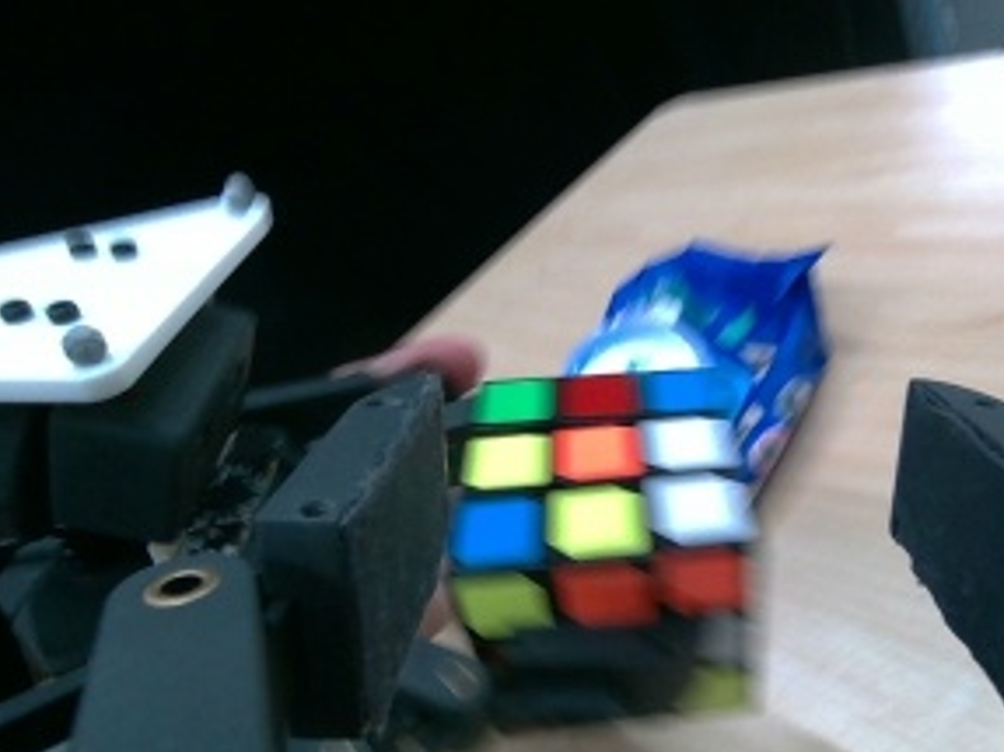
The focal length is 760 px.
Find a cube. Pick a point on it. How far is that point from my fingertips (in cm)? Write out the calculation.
Where the fingertips would meet: at (669, 428), depth ≈ 11.2 cm
Cube: at (606, 519), depth ≈ 13.3 cm
Ahead = object depth - fingertip depth = 13.3 - 11.2 = 2.1 cm
Right of the fingertips ≈ -0.9 cm
Down from the fingertips ≈ 1.7 cm
Total distance = √(ahead² + right² + down²) = √(2.1² + (-0.9)² + 1.7²) = 2.8 cm
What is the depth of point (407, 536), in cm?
7.6
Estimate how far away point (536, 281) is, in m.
0.524
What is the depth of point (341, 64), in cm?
105.2
